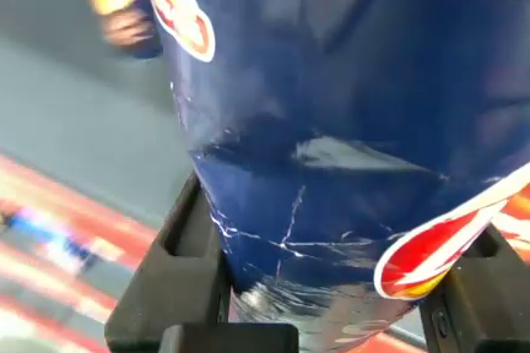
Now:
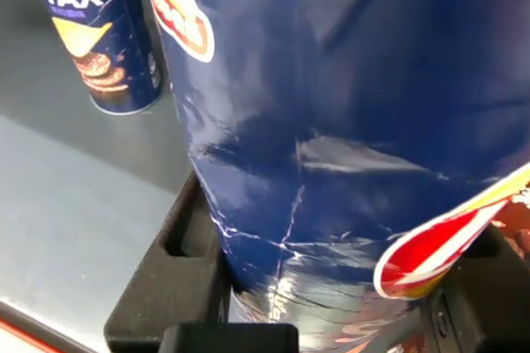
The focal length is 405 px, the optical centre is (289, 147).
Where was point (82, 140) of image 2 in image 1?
[103, 78]
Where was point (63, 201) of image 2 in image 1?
[92, 117]
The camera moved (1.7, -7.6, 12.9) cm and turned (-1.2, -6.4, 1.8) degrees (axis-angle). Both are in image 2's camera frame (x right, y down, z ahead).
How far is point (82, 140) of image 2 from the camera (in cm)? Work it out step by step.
Match in image 1: (103, 78)
Lens distortion: small
Without the rotation = (103, 78) rotated by (1.2, 6.4, -1.8) degrees = (153, 77)
Disparity in x = 153 - 82 = 71 px
Pixels from centre = 153 - 289 = -136 px
Depth = (focal length · move right - pixels from centre · move ahead) / disparity = (405 · 1.7 - (-136) · 12.9) / 71 = (688.5 - (-1754.4)) / 71 = 2442.9 / 71 = 34.4 cm
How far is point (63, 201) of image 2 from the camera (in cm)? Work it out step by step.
Match in image 1: (92, 117)
Lens distortion: small
Without the rotation = (92, 117) rotated by (1.2, 6.4, -1.8) degrees = (144, 115)
Disparity in y = 115 - 201 = -86 px
Pixels from centre = 115 - 147 = -32 px
Depth = (focal length · move down - pixels from centre · move ahead) / disparity = (405 · (-7.6) - (-32) · 12.9) / (-86) = (-3078 - (-412.8)) / (-86) = -2665.2 / (-86) = 31.0 cm
